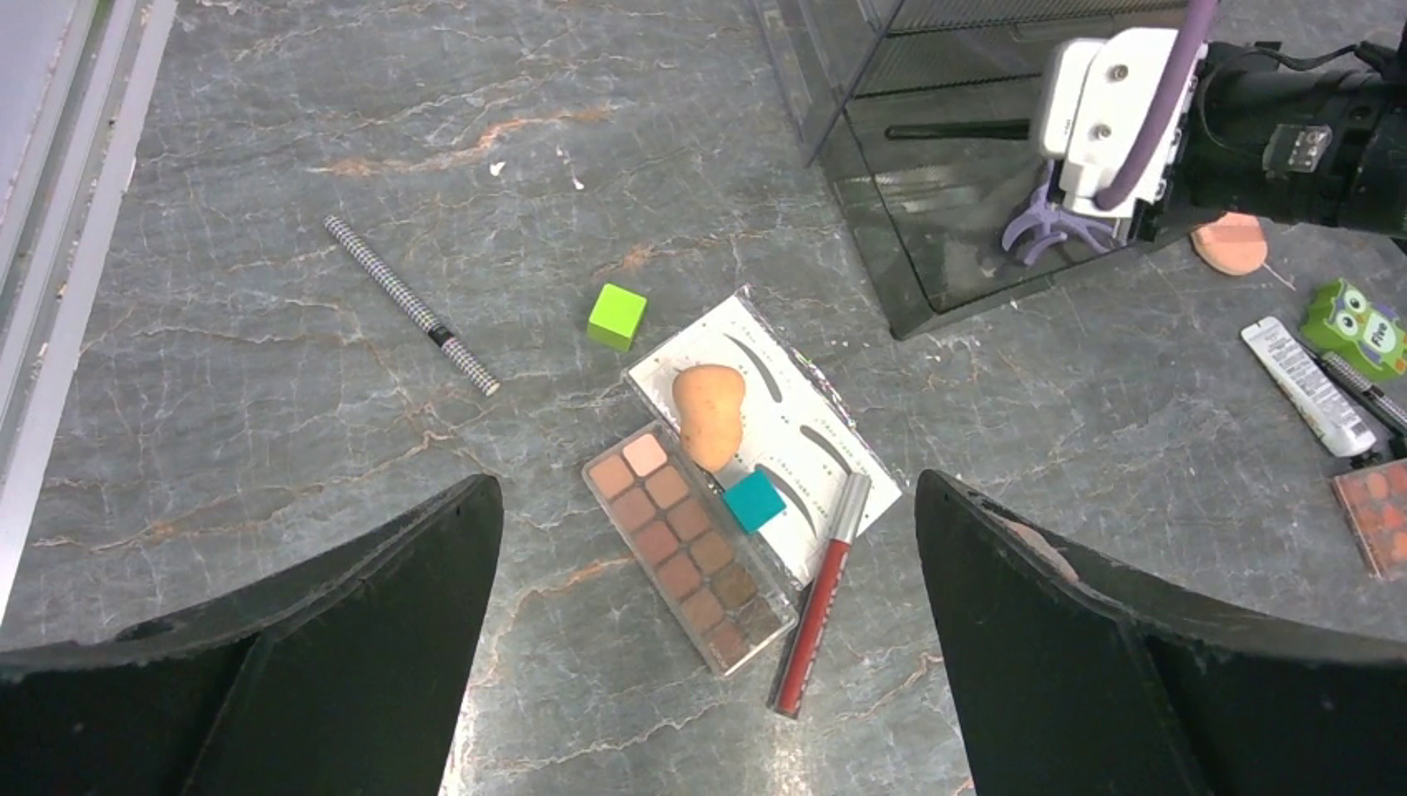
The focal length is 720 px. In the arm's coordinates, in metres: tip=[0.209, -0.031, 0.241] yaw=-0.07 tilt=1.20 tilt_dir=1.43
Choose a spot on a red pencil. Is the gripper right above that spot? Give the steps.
Red pencil: pixel (856, 485)
Spot straight below the gripper: (621, 575)
Gap right in the picture ≈ 0.128 m
Gap up in the picture ≈ 0.049 m
Picture right, in the arm's axes = (cos(yaw), sin(yaw)) = (cos(-0.07), sin(-0.07)) = (0.998, -0.070)
Picture up, in the arm's axes = (-sin(yaw), cos(yaw)) = (0.070, 0.998)
Move = gap right × picture right + gap up × picture up = 0.128 × (0.998, -0.070) + 0.049 × (0.070, 0.998) = (0.131, 0.040) m
Target = tip + move = (0.209, -0.031) + (0.131, 0.040) = (0.340, 0.009) m
Length of the move = √(0.131² + 0.040²) = 0.137 m
Lined up (within 0.02 m)? 0.137 ≥ 0.02, so no
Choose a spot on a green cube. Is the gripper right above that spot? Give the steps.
Green cube: pixel (618, 310)
Spot straight below the gripper: (621, 575)
Gap right in the picture ≈ -0.007 m
Gap up in the picture ≈ 0.135 m
Picture right, in the arm's axes = (cos(yaw), sin(yaw)) = (cos(-0.07), sin(-0.07)) = (0.998, -0.070)
Picture up, in the arm's axes = (-sin(yaw), cos(yaw)) = (0.070, 0.998)
Move = gap right × picture right + gap up × picture up = -0.007 × (0.998, -0.070) + 0.135 × (0.070, 0.998) = (0.002, 0.135) m
Target = tip + move = (0.209, -0.031) + (0.002, 0.135) = (0.211, 0.104) m
Length of the move = √(0.002² + 0.135²) = 0.135 m
Lined up (within 0.02 m)? 0.135 ≥ 0.02, so no
